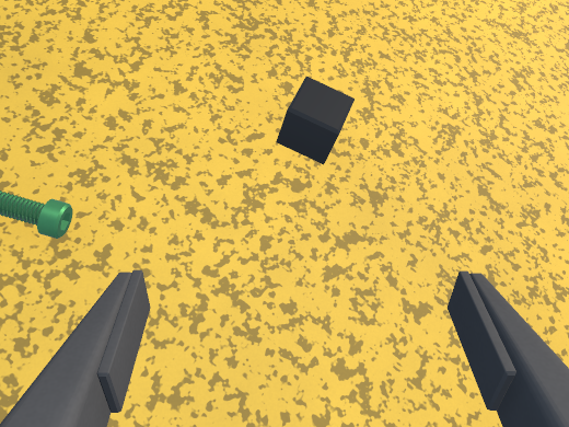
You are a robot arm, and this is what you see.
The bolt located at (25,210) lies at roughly 15 centimeters from the camera.
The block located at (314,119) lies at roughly 19 centimeters from the camera.
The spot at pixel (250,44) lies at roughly 23 centimeters from the camera.
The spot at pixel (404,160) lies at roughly 22 centimeters from the camera.
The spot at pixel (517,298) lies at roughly 19 centimeters from the camera.
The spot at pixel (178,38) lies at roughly 22 centimeters from the camera.
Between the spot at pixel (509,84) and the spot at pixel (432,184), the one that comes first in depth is the spot at pixel (432,184).
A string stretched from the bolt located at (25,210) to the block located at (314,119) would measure 11 centimeters.
